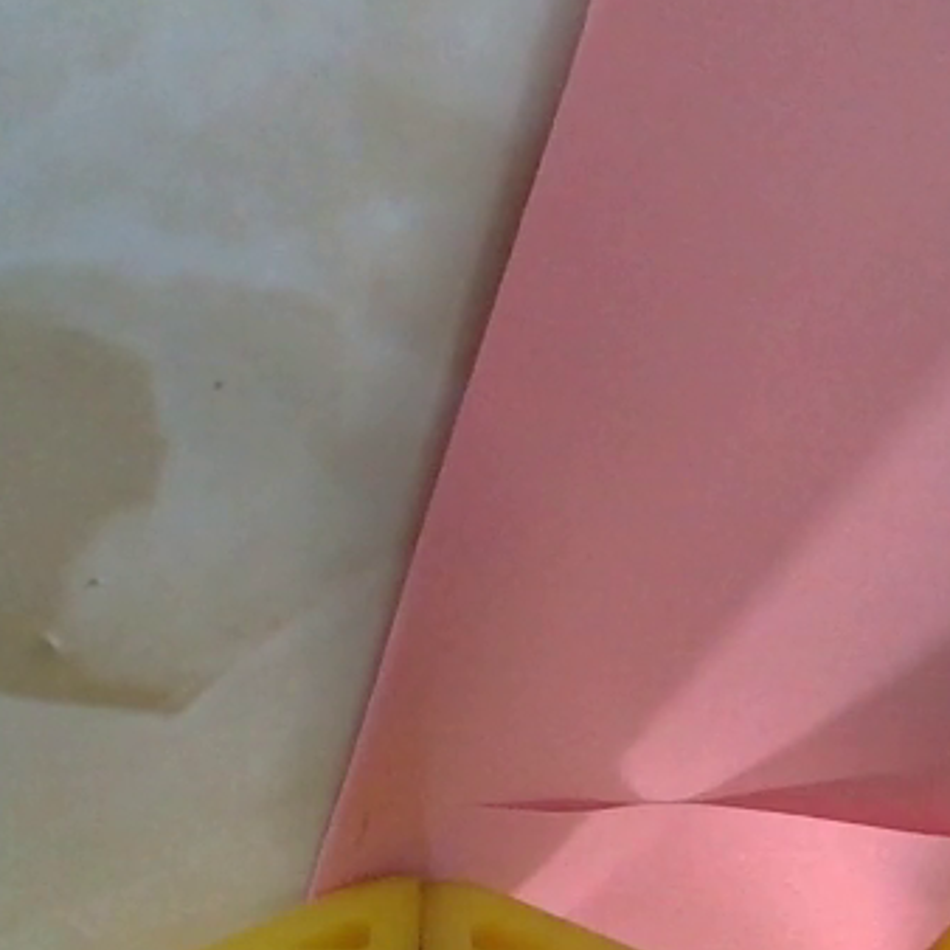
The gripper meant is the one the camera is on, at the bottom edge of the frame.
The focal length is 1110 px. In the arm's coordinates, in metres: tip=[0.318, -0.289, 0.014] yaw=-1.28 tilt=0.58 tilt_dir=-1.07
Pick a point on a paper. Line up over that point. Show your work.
Paper: pixel (853, 355)
Spot straight below the gripper: (417, 932)
Error right in the image ≈ 0.045 m
Error up in the image ≈ 0.046 m
Image right, in the arm's axes = (cos(yaw), sin(yaw)) = (cos(-1.28), sin(-1.28)) = (0.287, -0.958)
Image up, in the arm's axes = (-sin(yaw), cos(yaw)) = (0.958, 0.287)
Move = error right · image right + error up · image up = 0.045 · (0.287, -0.958) + 0.046 · (0.958, 0.287) = (0.057, -0.030) m
New position = tip + move = (0.318, -0.289) + (0.057, -0.030) = (0.375, -0.319) m
Length of the move = √(0.057² + (-0.030)²) = 0.064 m
Lined up before the move (within 0.02 m)? 0.064 ≥ 0.02, so no
